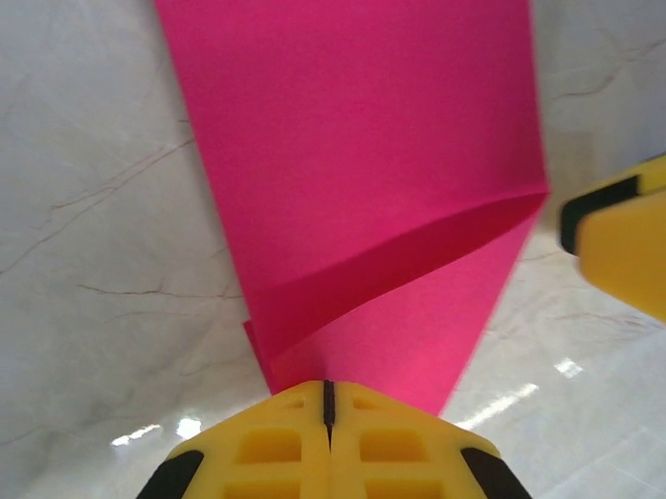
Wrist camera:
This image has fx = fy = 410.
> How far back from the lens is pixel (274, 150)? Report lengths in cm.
about 9.7 cm
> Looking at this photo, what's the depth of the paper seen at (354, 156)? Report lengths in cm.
about 10.5 cm
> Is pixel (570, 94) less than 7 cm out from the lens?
no
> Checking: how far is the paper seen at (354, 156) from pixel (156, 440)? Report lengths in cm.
about 8.6 cm
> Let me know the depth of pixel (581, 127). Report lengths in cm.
about 13.1 cm
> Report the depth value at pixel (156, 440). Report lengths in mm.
about 100 mm
